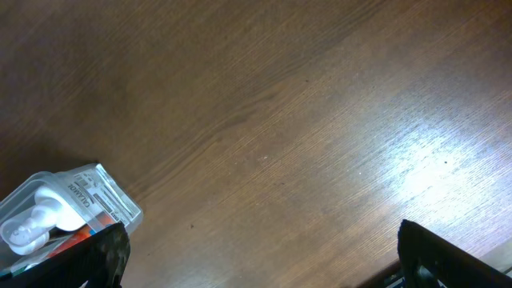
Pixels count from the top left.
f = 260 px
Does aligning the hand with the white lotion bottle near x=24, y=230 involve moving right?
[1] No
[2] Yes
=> 1
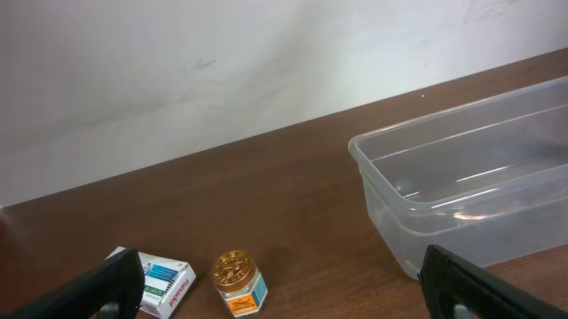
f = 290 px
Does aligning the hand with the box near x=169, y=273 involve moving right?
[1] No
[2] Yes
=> 1
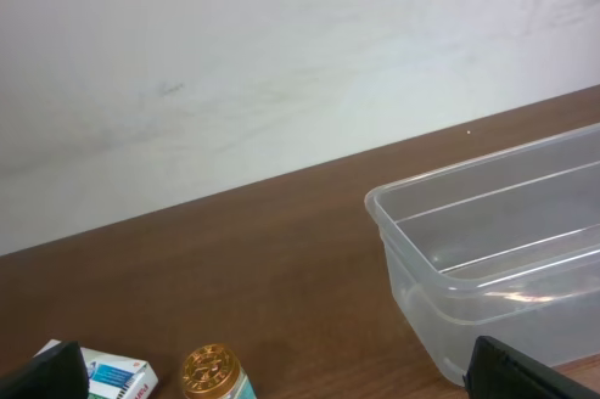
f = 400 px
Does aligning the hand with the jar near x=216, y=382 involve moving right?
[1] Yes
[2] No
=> 2
